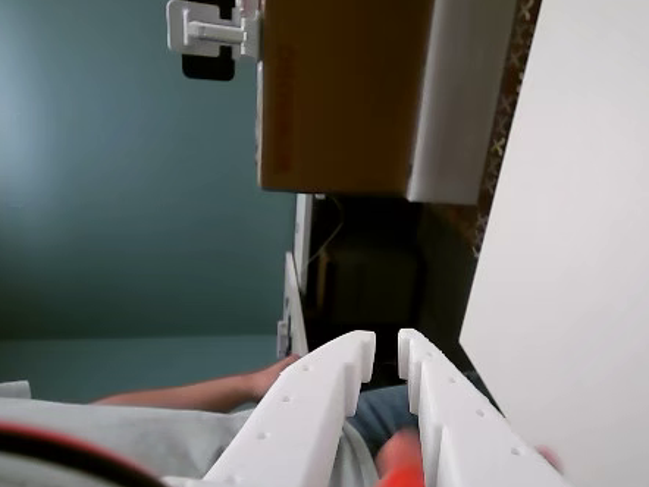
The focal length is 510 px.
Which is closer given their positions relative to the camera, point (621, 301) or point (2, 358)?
point (621, 301)

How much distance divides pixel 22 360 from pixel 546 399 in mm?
3876

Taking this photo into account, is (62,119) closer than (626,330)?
No

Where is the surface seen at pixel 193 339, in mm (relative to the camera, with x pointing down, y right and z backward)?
(685, -927, -3671)

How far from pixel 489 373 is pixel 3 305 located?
3.65m

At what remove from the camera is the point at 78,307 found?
3441mm

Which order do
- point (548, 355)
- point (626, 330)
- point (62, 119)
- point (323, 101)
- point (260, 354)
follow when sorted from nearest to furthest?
point (626, 330)
point (548, 355)
point (323, 101)
point (62, 119)
point (260, 354)

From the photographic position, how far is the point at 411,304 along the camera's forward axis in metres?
2.56

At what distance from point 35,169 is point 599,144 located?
3.23 meters

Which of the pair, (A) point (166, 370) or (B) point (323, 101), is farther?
(A) point (166, 370)

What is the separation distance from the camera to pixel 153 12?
271.1cm

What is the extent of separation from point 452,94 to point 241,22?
357 millimetres

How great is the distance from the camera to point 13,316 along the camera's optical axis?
3.44m

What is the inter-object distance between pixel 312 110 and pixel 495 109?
31.3 cm

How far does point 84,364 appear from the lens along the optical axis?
3503 millimetres

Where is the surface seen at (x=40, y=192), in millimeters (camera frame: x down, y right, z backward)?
(-281, -1600, -3068)

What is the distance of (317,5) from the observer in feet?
2.58

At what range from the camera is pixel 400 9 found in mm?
794

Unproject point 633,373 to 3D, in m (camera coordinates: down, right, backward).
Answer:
(0.079, 0.189, -0.294)

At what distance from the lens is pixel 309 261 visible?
2729 mm

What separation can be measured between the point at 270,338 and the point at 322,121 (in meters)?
3.04

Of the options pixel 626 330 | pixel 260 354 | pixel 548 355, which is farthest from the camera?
pixel 260 354

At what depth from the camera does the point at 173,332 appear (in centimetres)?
359.9
